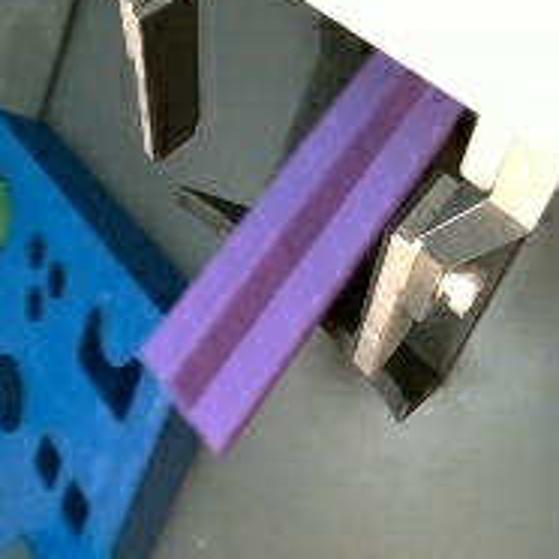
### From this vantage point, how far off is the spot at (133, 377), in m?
Around 0.298 metres.

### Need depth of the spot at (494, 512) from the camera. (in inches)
Around 8.6 inches.

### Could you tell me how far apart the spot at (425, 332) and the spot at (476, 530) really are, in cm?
Around 7.3 centimetres.

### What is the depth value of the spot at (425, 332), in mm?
Around 228 millimetres.

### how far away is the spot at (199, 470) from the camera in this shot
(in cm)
Around 29.5 centimetres.

